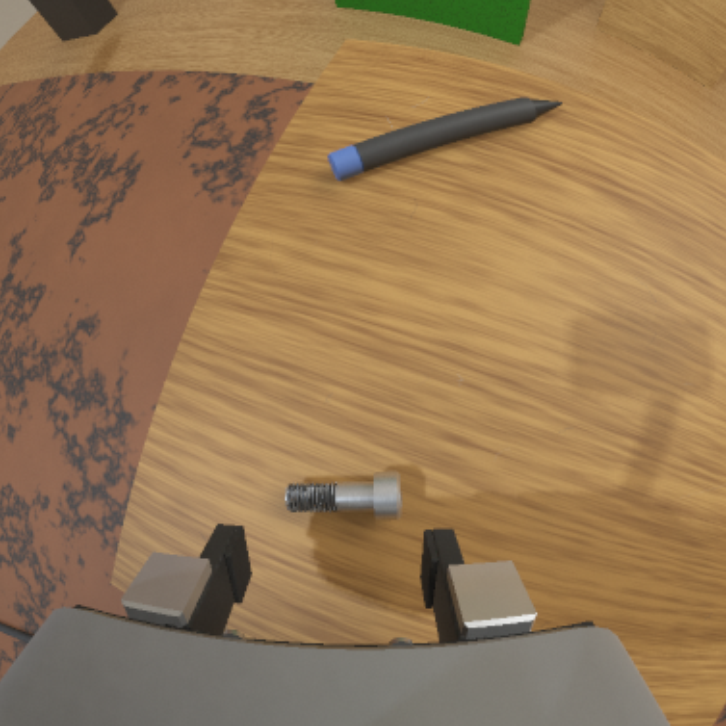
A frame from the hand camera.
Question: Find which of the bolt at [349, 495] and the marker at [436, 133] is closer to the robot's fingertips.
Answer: bolt

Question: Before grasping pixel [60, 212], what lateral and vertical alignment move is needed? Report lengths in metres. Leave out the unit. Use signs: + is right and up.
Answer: (-0.195, 0.143)

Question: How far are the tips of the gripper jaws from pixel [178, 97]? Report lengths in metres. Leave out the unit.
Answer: 0.288

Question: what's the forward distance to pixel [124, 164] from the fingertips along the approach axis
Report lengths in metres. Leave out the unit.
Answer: 0.130

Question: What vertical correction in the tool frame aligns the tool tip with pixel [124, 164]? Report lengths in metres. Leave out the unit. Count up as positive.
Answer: 0.167

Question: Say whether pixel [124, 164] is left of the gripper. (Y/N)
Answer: Y.

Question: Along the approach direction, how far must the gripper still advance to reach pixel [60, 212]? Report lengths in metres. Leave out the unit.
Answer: 0.125

